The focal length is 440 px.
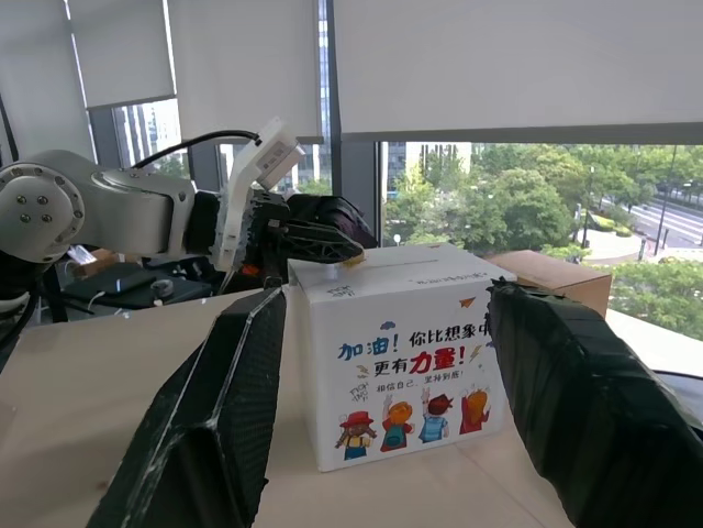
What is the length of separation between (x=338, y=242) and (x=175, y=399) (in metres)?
0.268

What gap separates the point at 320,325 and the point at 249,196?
0.331 feet

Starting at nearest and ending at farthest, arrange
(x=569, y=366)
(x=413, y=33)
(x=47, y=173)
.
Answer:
(x=569, y=366)
(x=47, y=173)
(x=413, y=33)

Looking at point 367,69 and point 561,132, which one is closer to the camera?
point 561,132

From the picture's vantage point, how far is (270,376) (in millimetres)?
86

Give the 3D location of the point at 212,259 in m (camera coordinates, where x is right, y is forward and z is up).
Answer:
(-0.097, 0.317, 0.005)

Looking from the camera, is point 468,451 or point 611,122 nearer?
point 468,451

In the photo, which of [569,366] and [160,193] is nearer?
[569,366]

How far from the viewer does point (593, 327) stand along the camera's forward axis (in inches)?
2.80

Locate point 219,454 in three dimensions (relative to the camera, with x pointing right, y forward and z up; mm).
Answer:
(-18, 61, -27)

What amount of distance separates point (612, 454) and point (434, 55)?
93.1cm

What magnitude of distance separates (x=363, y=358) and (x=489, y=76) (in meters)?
0.669

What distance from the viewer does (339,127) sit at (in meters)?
1.186

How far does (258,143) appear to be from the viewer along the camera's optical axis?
0.289 m

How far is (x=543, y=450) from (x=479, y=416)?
326 mm

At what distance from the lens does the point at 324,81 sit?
119.0 centimetres

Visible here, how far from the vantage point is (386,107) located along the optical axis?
99.0cm

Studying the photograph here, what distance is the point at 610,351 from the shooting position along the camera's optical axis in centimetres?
6.6

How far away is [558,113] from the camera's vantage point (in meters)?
0.696

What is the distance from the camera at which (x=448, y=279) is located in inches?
12.79

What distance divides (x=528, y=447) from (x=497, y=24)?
0.848 meters

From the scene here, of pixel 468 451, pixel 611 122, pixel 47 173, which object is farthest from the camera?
pixel 611 122

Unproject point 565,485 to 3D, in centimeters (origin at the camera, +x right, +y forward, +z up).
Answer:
(3.6, 7.0, -3.6)
